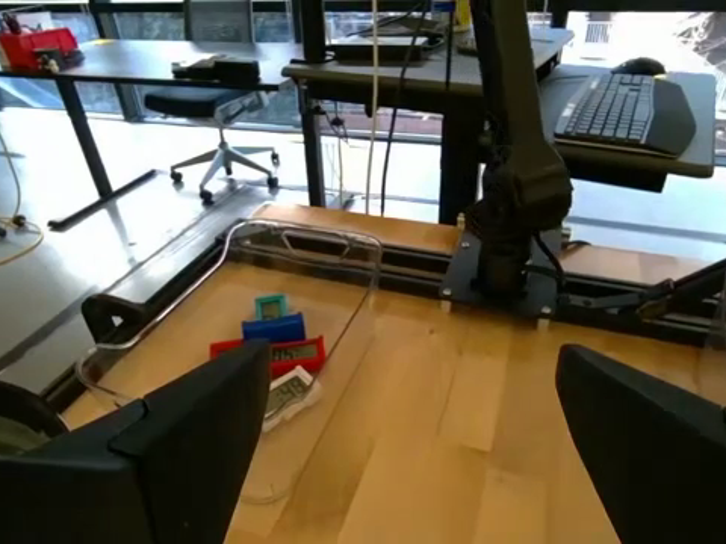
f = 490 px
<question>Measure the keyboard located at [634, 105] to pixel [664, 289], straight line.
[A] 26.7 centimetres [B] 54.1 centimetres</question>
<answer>[B] 54.1 centimetres</answer>
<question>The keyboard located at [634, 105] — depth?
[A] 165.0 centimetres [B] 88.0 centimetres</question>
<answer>[B] 88.0 centimetres</answer>
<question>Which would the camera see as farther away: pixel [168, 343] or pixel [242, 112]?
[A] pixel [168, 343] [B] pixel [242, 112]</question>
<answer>[B] pixel [242, 112]</answer>
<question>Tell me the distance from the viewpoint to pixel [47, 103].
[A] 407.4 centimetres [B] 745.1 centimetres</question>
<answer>[A] 407.4 centimetres</answer>
